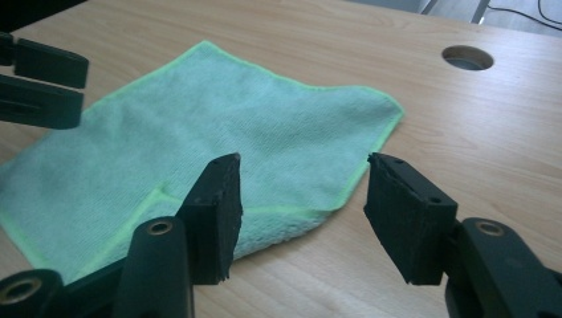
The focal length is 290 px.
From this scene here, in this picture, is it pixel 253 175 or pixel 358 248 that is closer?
pixel 358 248

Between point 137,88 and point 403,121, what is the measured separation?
26.2cm

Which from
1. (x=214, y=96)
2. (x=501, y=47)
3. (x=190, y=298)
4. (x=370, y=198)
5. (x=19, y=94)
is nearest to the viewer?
(x=190, y=298)

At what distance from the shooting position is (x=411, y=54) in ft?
1.02

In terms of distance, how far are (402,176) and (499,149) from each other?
0.19 m

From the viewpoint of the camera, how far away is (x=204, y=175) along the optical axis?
85 mm

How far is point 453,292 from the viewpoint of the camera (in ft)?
0.21

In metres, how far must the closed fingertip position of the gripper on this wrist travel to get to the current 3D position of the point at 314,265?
0.08

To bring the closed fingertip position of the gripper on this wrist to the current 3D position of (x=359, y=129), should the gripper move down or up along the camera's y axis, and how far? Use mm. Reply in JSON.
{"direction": "up", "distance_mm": 31}

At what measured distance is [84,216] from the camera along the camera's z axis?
19.9cm

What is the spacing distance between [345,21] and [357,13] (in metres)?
0.03

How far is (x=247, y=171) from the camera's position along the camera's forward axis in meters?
0.22

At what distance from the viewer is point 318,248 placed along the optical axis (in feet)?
0.58

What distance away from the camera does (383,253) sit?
0.568ft

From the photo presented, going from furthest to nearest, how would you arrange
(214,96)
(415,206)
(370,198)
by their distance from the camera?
(214,96) > (370,198) > (415,206)

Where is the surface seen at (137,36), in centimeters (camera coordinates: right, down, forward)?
(-18.7, -16.0, 37.3)

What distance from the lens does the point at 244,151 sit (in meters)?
0.23

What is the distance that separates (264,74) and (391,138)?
5.70 inches

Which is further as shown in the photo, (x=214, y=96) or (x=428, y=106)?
(x=214, y=96)

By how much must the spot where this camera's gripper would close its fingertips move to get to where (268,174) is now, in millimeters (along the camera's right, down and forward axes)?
(-18, 5, 104)

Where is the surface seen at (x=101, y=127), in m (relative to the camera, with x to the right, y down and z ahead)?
(-0.162, -0.028, 0.259)

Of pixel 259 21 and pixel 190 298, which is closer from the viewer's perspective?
pixel 190 298

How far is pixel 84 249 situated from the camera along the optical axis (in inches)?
7.23

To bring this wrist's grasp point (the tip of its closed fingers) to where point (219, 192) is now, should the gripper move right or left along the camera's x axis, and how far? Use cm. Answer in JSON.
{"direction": "left", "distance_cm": 2.5}

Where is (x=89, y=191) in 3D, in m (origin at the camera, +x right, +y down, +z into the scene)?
(-0.143, 0.025, 0.214)

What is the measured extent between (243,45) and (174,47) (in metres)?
0.09

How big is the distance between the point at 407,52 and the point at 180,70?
250 mm
